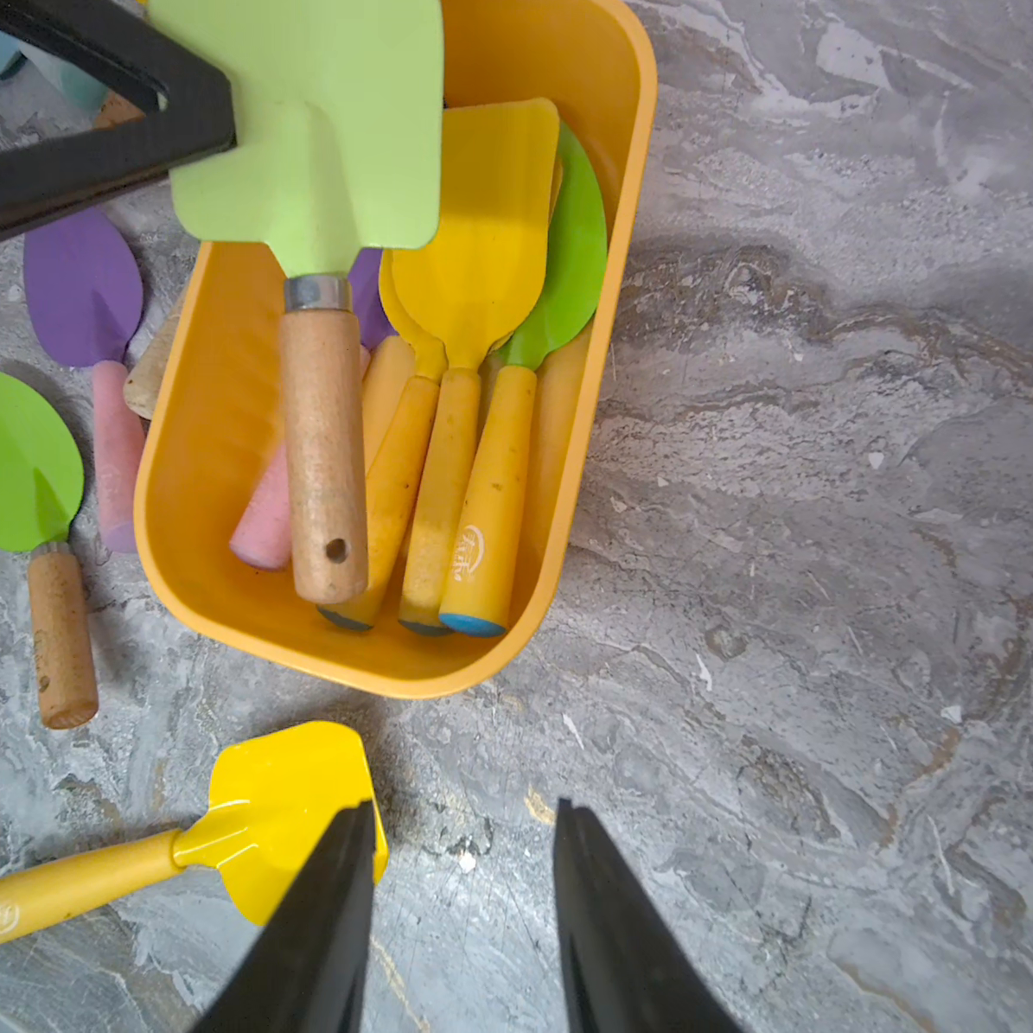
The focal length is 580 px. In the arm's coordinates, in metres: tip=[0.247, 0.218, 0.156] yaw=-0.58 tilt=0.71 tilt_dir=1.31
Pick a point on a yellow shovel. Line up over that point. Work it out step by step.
Yellow shovel: at (286, 779)
Going straight down, the gripper lands at: (568, 718)
Offset right in the picture ≈ -0.119 m
Offset up in the picture ≈ -0.027 m
Picture right, in the arm's axes = (cos(yaw), sin(yaw)) = (cos(-0.58), sin(-0.58)) = (0.836, -0.548)
Picture up, in the arm's axes = (-sin(yaw), cos(yaw)) = (0.548, 0.836)
Move = offset right · picture right + offset up · picture up = -0.119 · (0.836, -0.548) + (-0.027) · (0.548, 0.836) = (-0.114, 0.043) m
Goal = tip + move = (0.247, 0.218) + (-0.114, 0.043) = (0.133, 0.261) m
Distance to move = √((-0.114)² + 0.043²) = 0.122 m
Lined up already (within 0.02 m)? 0.122 ≥ 0.02, so no
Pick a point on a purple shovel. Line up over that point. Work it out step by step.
Purple shovel: at (84, 289)
Going straight down, the gripper lands at: (568, 718)
Offset right in the picture ≈ -0.258 m
Offset up in the picture ≈ 0.204 m
Picture right, in the arm's axes = (cos(yaw), sin(yaw)) = (cos(-0.58), sin(-0.58)) = (0.836, -0.548)
Picture up, in the arm's axes = (-sin(yaw), cos(yaw)) = (0.548, 0.836)
Move = offset right · picture right + offset up · picture up = -0.258 · (0.836, -0.548) + 0.204 · (0.548, 0.836) = (-0.104, 0.312) m
Goal = tip + move = (0.247, 0.218) + (-0.104, 0.312) = (0.143, 0.530) m
Distance to move = √((-0.104)² + 0.312²) = 0.329 m
Lined up already (within 0.02 m)? 0.329 ≥ 0.02, so no
